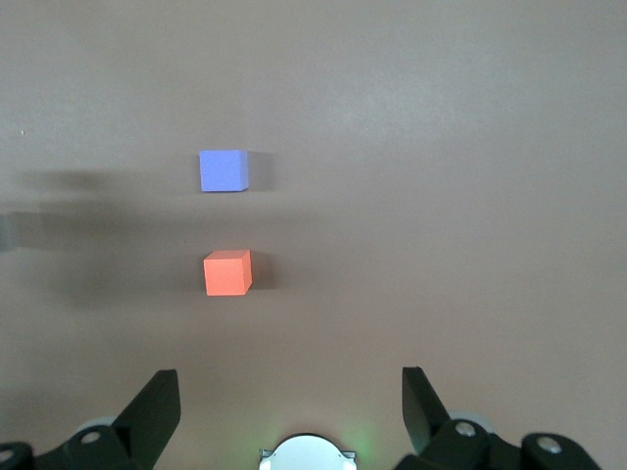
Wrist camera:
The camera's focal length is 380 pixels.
Prompt: Estimate how far from the lens the orange block at pixel <226, 273> is. Use centimeters.
Response: 59.8

Prompt: does the surface at <474, 141> sit further than 100 centimeters away from the lens
Write 1 for yes and 0 for no.
Response: 0

Prompt: How far from the camera would you say the surface at <408, 290> is in centimeters?
Response: 65.4

Prompt: Depth of the surface at <111, 59> from the viewer in centimeters?
Response: 58.9

Prompt: How far away does the surface at <116, 266> sit from the point where this was shot in centimeters?
Response: 66.5

Prompt: How far away does the surface at <192, 376> sit from the point where this was shot in centimeters?
Response: 70.8

Prompt: For this image, determine the depth of the surface at <220, 451>. Use centimeters.
Response: 74.3

